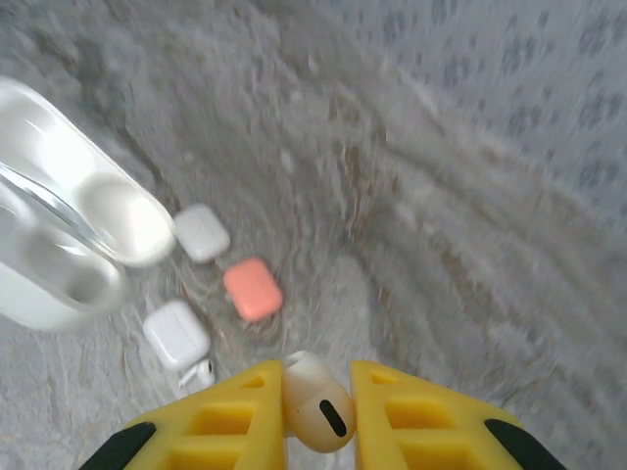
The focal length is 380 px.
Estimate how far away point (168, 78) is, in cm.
49.3
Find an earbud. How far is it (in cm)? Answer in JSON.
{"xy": [318, 410], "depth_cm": 8.1}
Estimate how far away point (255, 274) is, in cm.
36.9
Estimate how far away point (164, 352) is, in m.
0.327
